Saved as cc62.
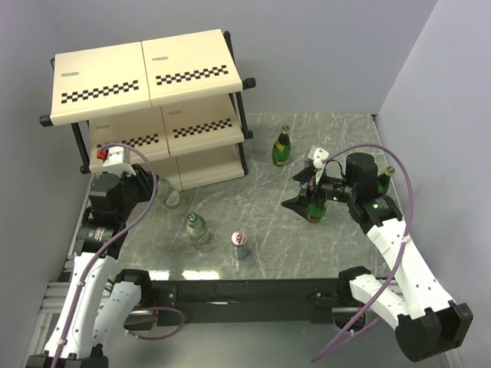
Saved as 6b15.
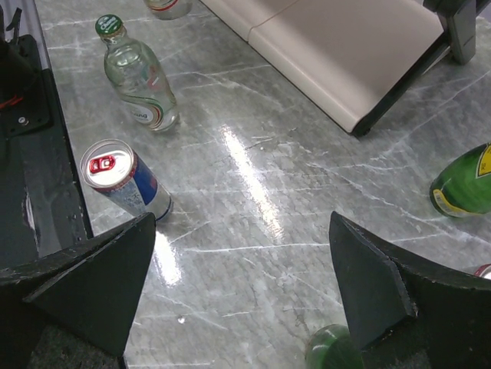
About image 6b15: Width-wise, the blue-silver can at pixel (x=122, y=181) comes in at 0.051 m.
